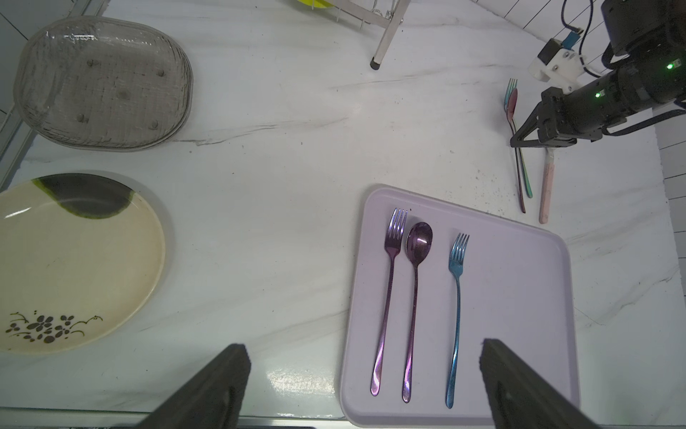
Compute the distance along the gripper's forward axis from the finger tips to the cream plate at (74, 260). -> Close to 12.2 cm.
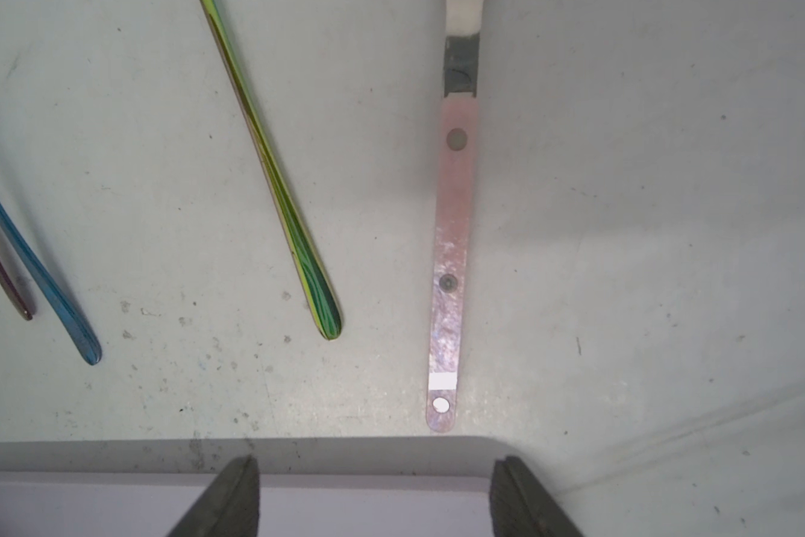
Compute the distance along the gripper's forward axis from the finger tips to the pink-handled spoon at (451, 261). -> Close to 6.8 cm.
